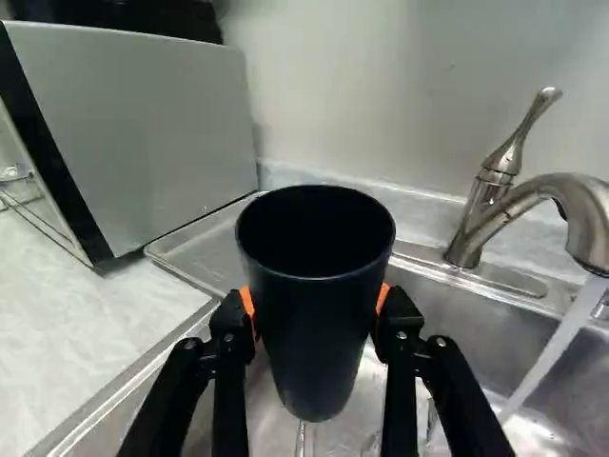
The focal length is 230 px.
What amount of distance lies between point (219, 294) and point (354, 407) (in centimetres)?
31.6

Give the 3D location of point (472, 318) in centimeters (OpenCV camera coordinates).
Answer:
(26.1, 12.9, 37.2)

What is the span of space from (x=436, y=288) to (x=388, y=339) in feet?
1.029

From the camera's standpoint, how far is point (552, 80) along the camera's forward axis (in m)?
0.316

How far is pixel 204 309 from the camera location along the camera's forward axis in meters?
0.317

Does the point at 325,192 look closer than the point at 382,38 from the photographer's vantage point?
Yes

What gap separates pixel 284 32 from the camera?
45.4 cm

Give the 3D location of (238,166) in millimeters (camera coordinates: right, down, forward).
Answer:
(-173, -169, 522)

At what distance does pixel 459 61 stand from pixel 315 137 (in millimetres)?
291

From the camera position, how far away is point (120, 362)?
10.01 inches

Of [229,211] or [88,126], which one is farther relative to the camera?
[229,211]

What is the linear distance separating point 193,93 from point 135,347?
0.393 meters

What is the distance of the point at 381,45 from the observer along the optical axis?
393mm

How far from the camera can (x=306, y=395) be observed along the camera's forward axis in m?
0.152

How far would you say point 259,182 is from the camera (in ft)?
2.074

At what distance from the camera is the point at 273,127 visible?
567mm

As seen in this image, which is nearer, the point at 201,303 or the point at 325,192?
the point at 325,192

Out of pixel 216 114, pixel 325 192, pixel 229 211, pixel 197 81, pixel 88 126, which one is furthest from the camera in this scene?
pixel 229 211

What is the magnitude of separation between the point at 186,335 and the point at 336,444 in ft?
0.983

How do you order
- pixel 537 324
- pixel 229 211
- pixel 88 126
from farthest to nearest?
1. pixel 229 211
2. pixel 537 324
3. pixel 88 126

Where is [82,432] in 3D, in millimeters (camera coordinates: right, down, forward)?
(-213, 177, 198)

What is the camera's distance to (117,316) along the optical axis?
0.305m

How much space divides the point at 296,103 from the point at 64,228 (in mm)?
469
